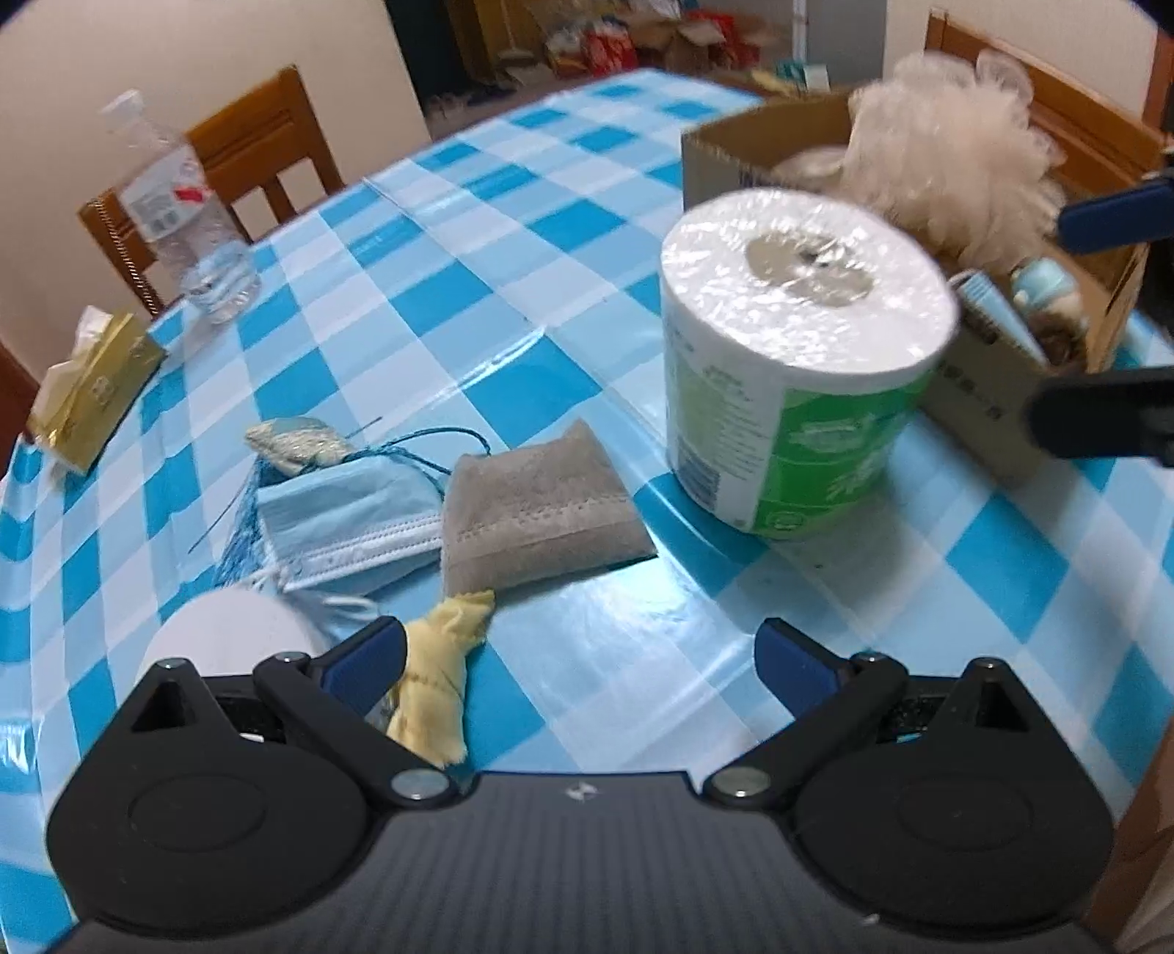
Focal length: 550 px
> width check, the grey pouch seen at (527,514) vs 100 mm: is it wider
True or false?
False
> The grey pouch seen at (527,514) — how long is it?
Roughly 77 mm.
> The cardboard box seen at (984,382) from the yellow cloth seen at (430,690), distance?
~253 mm
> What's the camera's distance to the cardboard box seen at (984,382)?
Maybe 185 mm.
